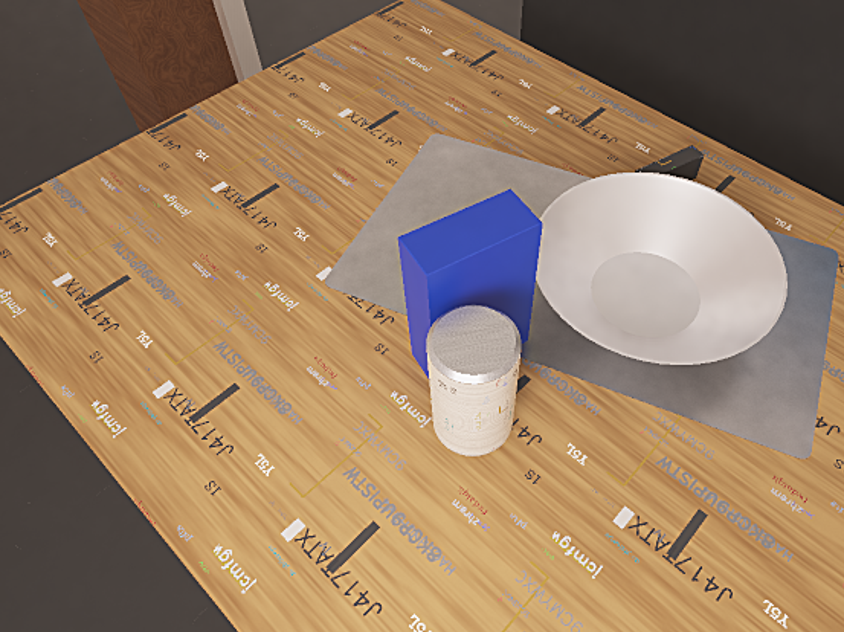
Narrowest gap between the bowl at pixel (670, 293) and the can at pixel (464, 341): 65 mm
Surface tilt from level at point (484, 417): 90°
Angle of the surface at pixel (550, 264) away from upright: 48°
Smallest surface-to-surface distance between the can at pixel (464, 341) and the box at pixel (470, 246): 10 mm
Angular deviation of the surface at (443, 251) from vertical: 90°
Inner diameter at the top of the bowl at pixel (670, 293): 220 mm
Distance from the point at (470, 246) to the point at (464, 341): 67 mm
